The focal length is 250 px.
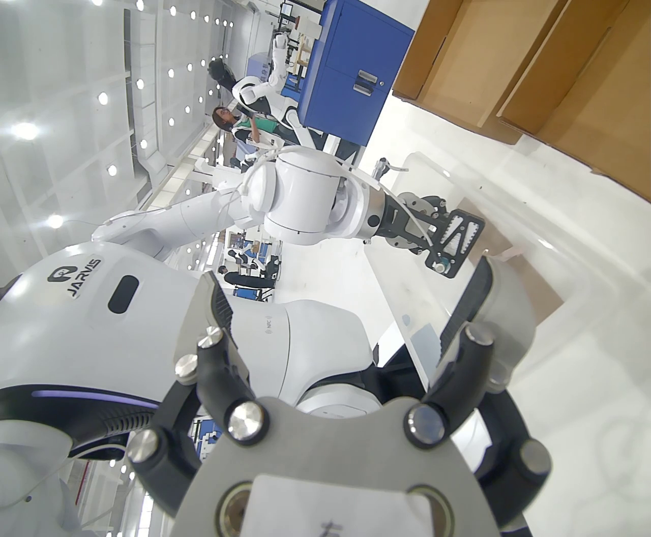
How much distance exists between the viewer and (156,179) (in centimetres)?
460.7

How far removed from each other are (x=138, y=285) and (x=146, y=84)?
539.6 cm

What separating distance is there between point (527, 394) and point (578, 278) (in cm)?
13.7

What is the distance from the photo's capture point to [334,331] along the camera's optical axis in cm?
51.4

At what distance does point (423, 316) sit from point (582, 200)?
0.258 metres

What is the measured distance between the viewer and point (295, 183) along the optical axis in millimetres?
259

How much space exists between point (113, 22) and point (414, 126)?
194.64 inches

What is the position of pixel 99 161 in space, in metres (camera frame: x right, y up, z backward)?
(-3.542, 1.360, -3.274)

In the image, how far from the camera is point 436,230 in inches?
10.09

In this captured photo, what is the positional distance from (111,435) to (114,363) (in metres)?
0.126

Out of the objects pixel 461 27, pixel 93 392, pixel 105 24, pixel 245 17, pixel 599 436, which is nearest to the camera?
pixel 599 436

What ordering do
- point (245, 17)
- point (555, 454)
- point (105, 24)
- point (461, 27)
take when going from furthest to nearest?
point (245, 17) > point (105, 24) > point (461, 27) > point (555, 454)

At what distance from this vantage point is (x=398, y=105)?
60.9cm

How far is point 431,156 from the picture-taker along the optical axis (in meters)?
0.471

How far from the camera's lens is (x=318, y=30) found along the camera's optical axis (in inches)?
47.48

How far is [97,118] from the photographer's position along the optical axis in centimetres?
307.7

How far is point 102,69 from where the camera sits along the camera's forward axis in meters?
2.932

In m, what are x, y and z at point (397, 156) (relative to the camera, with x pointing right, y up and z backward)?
(0.142, 0.230, -0.572)

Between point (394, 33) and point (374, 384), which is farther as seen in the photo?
point (394, 33)

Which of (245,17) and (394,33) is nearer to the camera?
(394,33)

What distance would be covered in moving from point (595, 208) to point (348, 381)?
462 millimetres

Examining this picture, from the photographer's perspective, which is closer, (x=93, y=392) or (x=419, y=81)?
(x=93, y=392)

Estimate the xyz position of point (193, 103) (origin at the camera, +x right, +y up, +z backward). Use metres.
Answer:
(-3.315, 3.429, -5.280)
